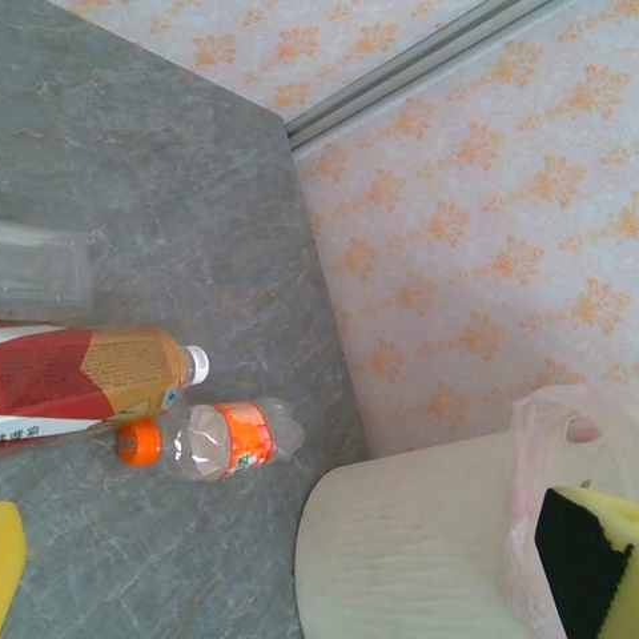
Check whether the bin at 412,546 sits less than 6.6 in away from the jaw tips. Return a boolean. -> False
